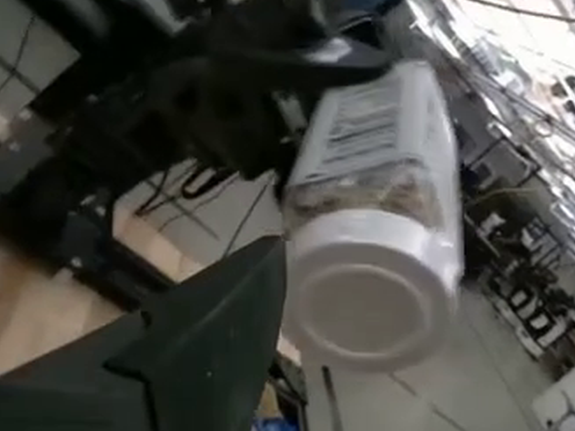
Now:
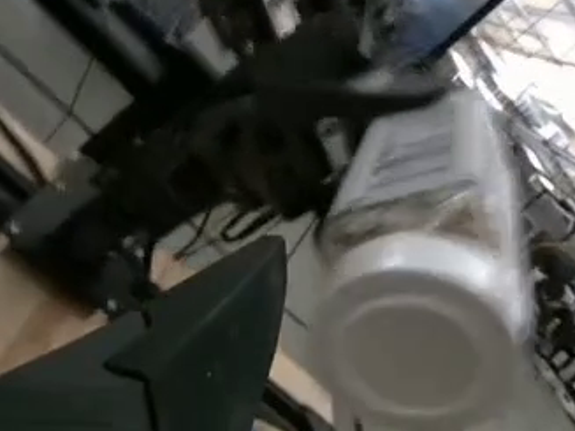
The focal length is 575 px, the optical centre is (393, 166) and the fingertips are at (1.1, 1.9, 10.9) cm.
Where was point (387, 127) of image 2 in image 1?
[339, 101]
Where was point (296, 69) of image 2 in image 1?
[249, 36]
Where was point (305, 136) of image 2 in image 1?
[261, 97]
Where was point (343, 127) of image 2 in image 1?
[298, 94]
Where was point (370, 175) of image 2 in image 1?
[324, 147]
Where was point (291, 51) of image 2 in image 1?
[243, 19]
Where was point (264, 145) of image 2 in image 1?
[222, 110]
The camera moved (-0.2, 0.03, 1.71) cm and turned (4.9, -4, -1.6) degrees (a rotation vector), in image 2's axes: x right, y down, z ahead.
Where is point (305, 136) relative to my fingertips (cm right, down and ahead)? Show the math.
Match in image 1: (261, 97)
Lens distortion: small
Without the rotation = (261, 97) rotated by (-4.9, 4, 1.6) degrees = (305, 144)
Shift in y = 144 - 136 = 8 px, too small to triangulate
Estimated depth ≈ 25.6 cm
Right of the camera = (x - centre x) * depth / focal length = (305 - 393) * 25.6 / 575 = -3.9 cm
Down from the camera = (y - centre y) * depth / focal length = (136 - 166) * 25.6 / 575 = -1.3 cm
Offset = (right, down, depth) - fingertips = (-3.9, -1.3, 25.6) - (1.1, 1.9, 10.9) = (-5.0, -3.2, 14.7) cm
Between the fingers? no
